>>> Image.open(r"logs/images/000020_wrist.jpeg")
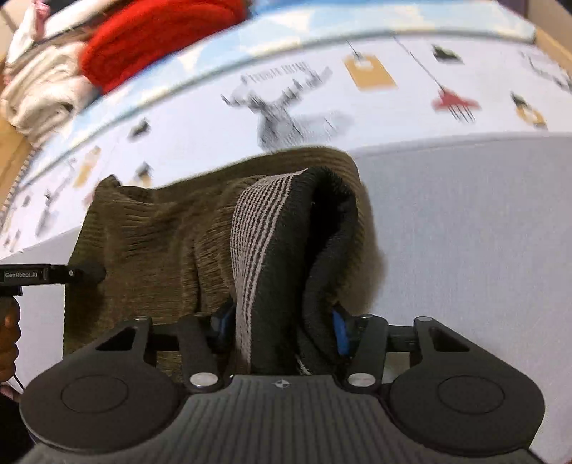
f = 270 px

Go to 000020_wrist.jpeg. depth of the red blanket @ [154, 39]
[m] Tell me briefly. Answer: Approximately 0.553 m.
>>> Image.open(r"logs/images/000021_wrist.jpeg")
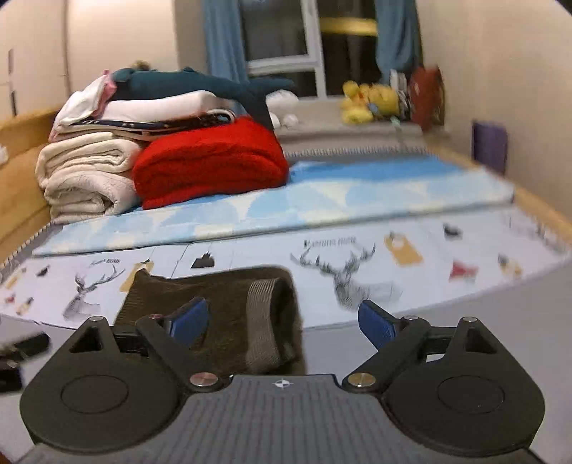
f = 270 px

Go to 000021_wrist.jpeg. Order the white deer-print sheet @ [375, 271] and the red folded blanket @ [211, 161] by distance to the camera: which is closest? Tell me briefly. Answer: The white deer-print sheet is closest.
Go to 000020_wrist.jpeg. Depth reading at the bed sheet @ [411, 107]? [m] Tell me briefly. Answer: Approximately 0.280 m.
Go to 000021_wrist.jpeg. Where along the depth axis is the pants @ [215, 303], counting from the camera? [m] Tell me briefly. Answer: 0.368 m.
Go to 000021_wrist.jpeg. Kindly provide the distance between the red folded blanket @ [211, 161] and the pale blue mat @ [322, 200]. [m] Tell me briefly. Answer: About 0.379 m apart.
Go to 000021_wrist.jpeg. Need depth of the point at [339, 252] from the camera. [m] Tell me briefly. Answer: Around 0.554 m.
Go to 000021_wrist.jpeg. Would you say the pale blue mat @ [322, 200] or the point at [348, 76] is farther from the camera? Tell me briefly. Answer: The point at [348, 76].
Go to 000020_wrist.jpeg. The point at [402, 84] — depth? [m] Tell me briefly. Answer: That's 0.304 m.
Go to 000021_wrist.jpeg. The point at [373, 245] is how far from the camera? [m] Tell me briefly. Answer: I'd say 0.560 m.
